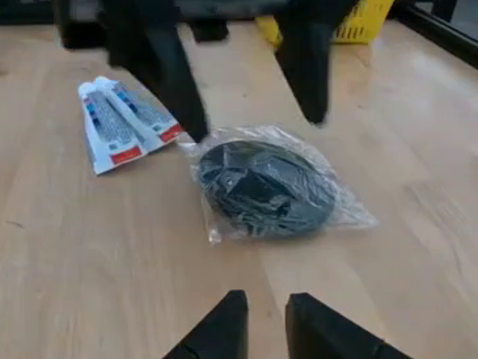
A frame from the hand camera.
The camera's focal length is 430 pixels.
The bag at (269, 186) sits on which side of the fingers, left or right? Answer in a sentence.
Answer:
With respect to the fingers, the bag at (269, 186) is located on the right.
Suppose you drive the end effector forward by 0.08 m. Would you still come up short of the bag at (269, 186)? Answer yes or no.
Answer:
Yes
